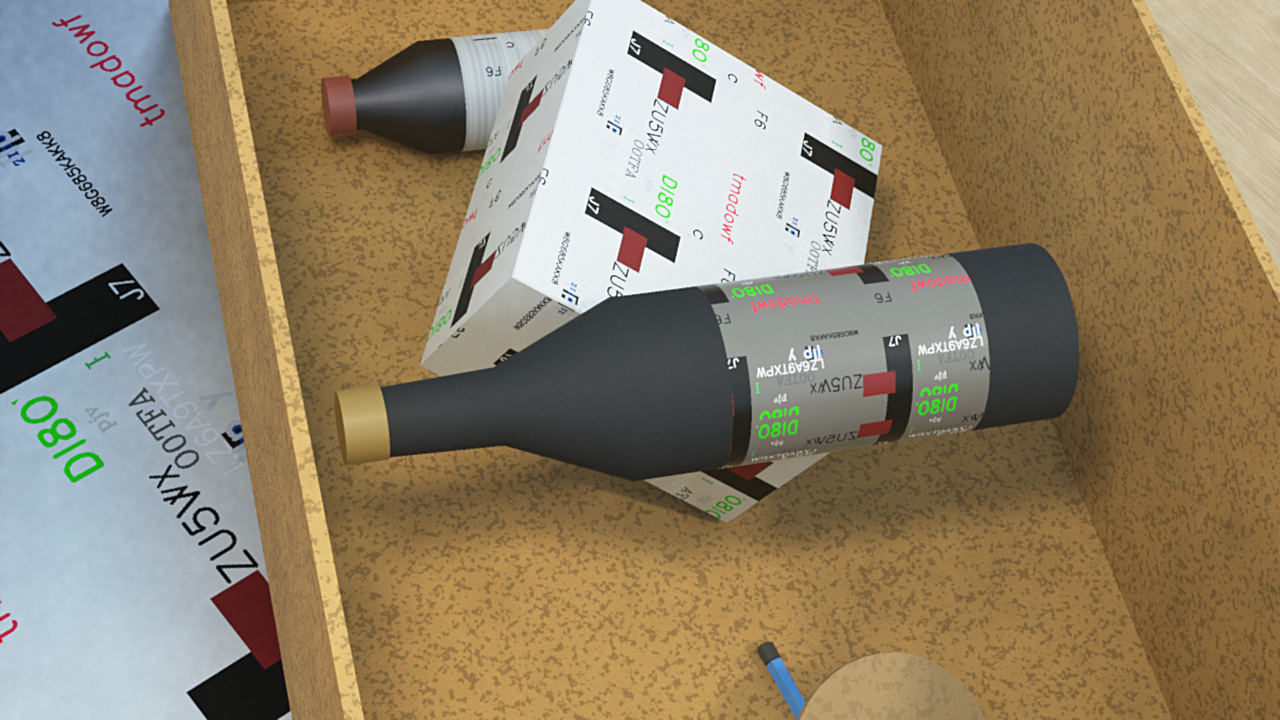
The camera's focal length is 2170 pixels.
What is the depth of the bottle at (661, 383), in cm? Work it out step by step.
Real size ≈ 30.4 cm
Opposite edges: (337, 431), (1076, 322)
Size in pixels = sqrt((1076 - 337)^2 + (431 - 322)^2) = 747 px
Distance from the camera = focal length * real size / size in pixels = 2170 * 30.4 / 747 = 88.3 cm
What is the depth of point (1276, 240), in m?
2.41
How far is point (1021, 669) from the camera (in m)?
1.00
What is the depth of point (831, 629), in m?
1.00
